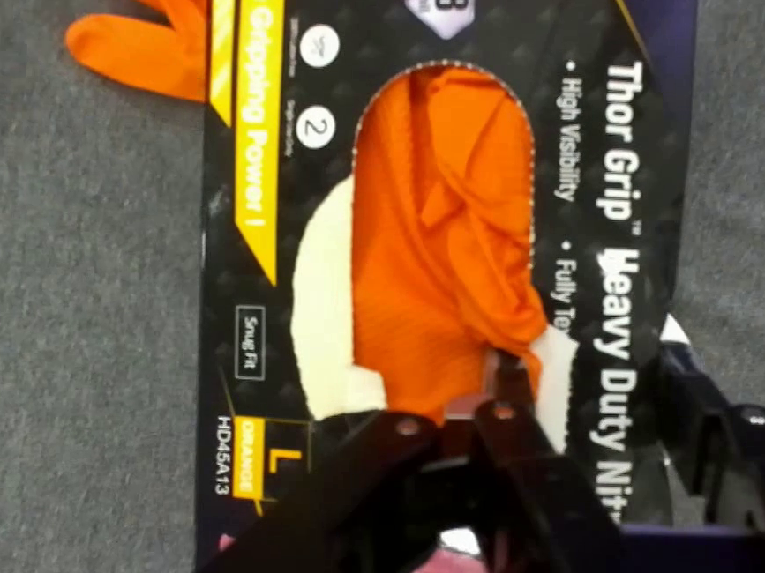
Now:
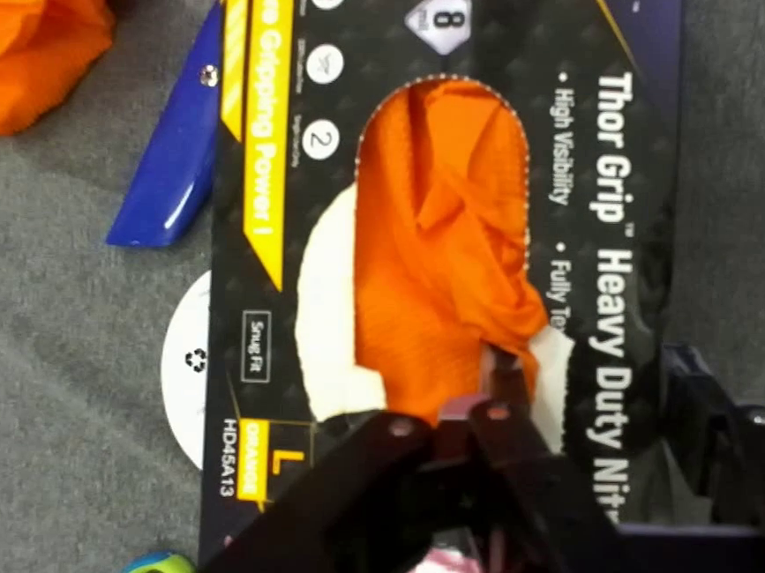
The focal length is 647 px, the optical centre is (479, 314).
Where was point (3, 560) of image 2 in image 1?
[159, 521]
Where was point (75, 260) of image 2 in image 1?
hidden
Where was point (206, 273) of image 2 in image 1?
hidden
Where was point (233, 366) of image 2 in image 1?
moved
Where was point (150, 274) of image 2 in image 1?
hidden
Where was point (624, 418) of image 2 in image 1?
moved
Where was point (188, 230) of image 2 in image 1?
hidden
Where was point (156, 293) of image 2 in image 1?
hidden
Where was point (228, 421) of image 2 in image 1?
moved
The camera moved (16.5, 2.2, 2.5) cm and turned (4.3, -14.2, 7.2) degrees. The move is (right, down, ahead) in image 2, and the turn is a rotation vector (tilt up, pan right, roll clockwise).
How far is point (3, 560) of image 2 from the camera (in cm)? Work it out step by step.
In image 1: (159, 521)
Lens distortion: small
With the camera's turn undone = (159, 521) rotated by (-4.3, 14.2, -7.2) degrees = (363, 584)
Parallax in x = 363 - 3 = 360 px
Pixels from centre = 363 - 479 = -116 px
Depth = (focal length * move right - pixels from centre * move ahead) / parallax = (647 * 16.5 - (-116) * 2.5) / 360 = (10675.5 - (-290)) / 360 = 10965.5 / 360 = 30.5 cm
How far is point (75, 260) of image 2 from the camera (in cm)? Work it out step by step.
In image 1: hidden, so can't triangulate
Estimated depth ~ 29.3 cm
